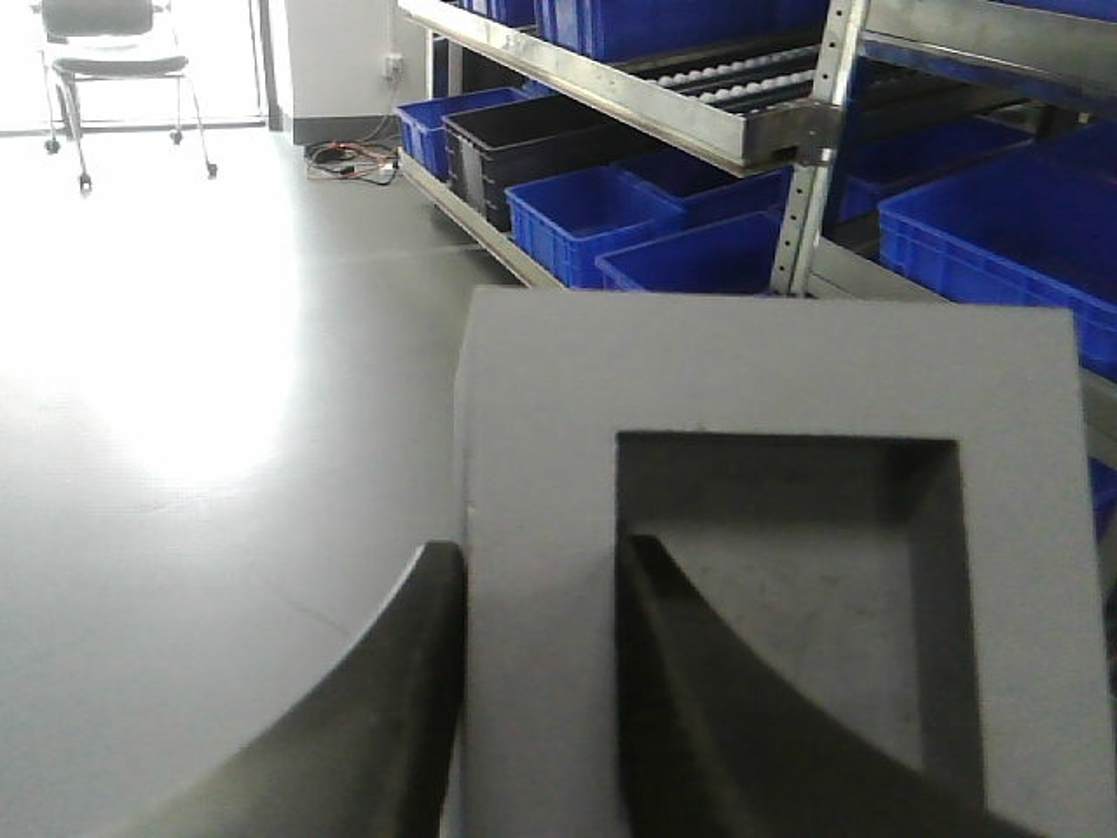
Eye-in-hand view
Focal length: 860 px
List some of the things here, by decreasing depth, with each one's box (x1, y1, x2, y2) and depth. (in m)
- gray chair: [31, 0, 218, 190], 3.348 m
- blue plastic crate: [396, 87, 527, 180], 2.824 m
- blue plastic crate: [506, 166, 682, 288], 2.414 m
- black plastic crate: [445, 96, 660, 230], 2.333 m
- metal shelving rack: [400, 152, 564, 290], 2.324 m
- blue plastic crate: [616, 148, 791, 227], 2.175 m
- blue plastic crate: [597, 213, 780, 295], 2.081 m
- blue plastic crate: [841, 119, 1031, 220], 1.614 m
- blue plastic crate: [880, 154, 1117, 377], 1.503 m
- metal shelving rack: [398, 0, 813, 175], 1.494 m
- metal shelving rack: [771, 0, 1117, 466], 1.101 m

